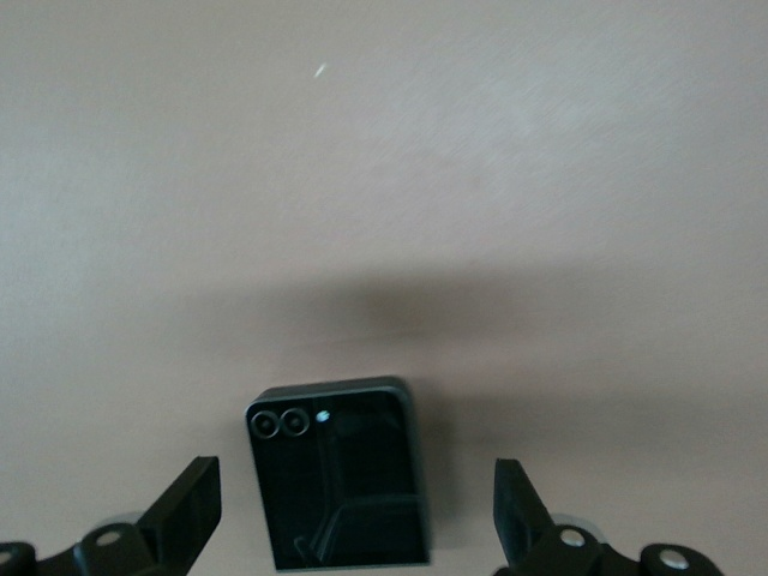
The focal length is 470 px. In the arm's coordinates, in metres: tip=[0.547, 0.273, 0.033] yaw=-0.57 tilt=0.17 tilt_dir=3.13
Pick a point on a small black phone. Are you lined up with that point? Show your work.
Small black phone: at (334, 444)
Where the gripper would land: (371, 433)
Offset right in the picture ≈ -0.016 m
Offset up in the picture ≈ -0.006 m
Picture right, in the arm's axes = (cos(yaw), sin(yaw)) = (cos(-0.57), sin(-0.57)) = (0.842, -0.540)
Picture up, in the arm's axes = (-sin(yaw), cos(yaw)) = (0.540, 0.842)
Move = offset right × picture right + offset up × picture up = -0.016 × (0.842, -0.540) + (-0.006) × (0.540, 0.842) = (-0.017, 0.004) m
Target = tip + move = (0.547, 0.273) + (-0.017, 0.004) = (0.530, 0.277) m
Distance to move = √((-0.017)² + 0.004²) = 0.017 m
Lined up (within 0.02 m)? 0.017 < 0.02, so yes
